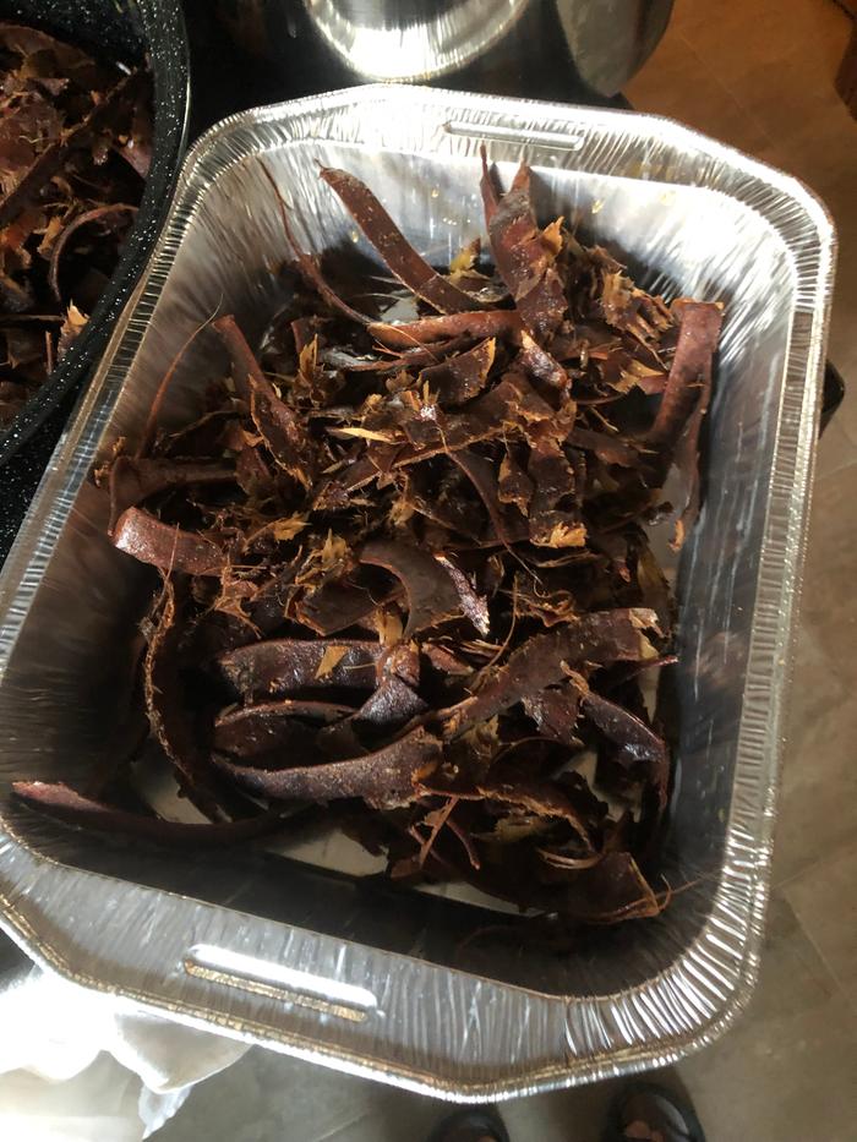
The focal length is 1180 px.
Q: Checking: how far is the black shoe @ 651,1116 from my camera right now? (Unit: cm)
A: Around 133.1 cm
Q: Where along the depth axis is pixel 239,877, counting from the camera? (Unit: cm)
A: Around 104.9 cm
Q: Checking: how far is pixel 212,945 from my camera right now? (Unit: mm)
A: Around 950 mm
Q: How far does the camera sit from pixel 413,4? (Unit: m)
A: Around 1.071 m
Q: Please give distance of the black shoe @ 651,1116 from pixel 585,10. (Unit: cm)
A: Around 116.7 cm
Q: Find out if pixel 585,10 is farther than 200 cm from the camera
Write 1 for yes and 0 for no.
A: 0
